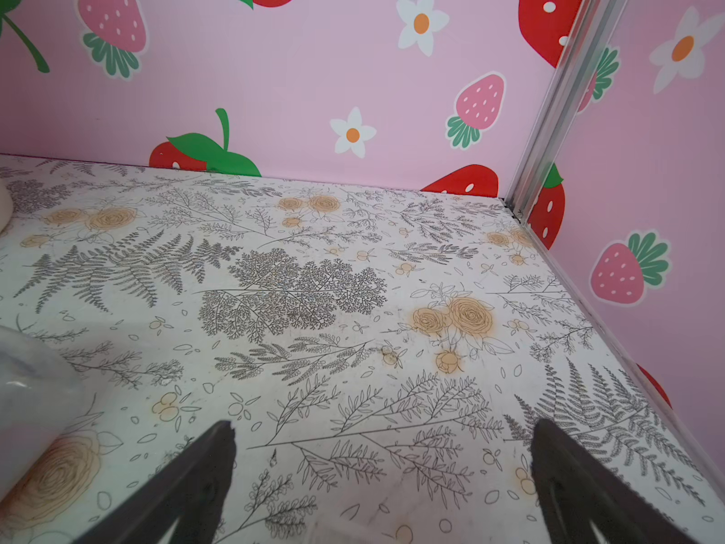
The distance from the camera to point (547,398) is 215 mm.
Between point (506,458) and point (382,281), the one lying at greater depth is point (382,281).
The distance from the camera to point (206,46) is 367 mm.
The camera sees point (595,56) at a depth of 346 mm.
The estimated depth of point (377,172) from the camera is 462 mm.
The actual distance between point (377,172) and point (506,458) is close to 379 mm.
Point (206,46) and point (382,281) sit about 336 mm from each other.
